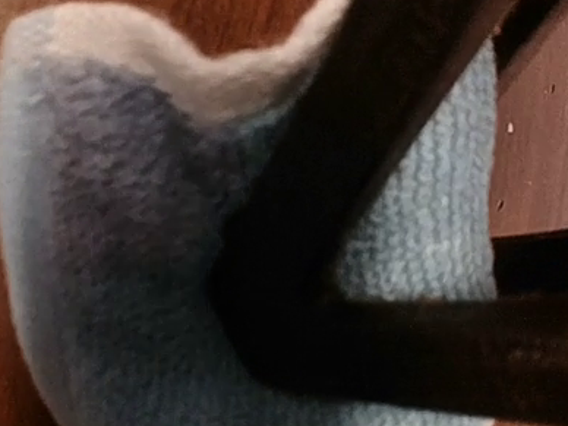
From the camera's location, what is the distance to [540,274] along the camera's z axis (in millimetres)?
60

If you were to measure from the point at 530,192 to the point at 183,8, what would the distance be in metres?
0.116

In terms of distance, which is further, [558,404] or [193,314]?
[193,314]

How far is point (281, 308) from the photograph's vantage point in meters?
0.051

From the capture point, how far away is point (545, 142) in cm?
14.3

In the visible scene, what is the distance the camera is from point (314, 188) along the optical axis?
0.044 meters

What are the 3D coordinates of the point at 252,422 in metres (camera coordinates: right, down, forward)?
(-0.004, 0.026, 0.057)

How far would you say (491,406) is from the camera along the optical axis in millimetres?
36

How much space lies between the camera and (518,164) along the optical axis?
0.449 ft

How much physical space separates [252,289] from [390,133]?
2.4 cm

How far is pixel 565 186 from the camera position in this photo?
0.506 feet

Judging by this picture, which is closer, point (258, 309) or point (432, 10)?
point (432, 10)

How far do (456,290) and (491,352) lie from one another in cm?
1.4

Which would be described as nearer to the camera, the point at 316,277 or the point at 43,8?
the point at 316,277

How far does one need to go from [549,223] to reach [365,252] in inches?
5.22

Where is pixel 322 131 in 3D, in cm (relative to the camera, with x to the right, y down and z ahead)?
(0.3, -0.7, 4.1)

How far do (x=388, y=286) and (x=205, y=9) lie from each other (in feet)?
0.204

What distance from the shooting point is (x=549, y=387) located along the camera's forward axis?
0.031 metres

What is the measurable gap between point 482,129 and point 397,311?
20 millimetres

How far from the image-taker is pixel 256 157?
0.164ft

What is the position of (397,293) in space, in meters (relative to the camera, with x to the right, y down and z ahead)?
(0.011, 0.008, 0.047)
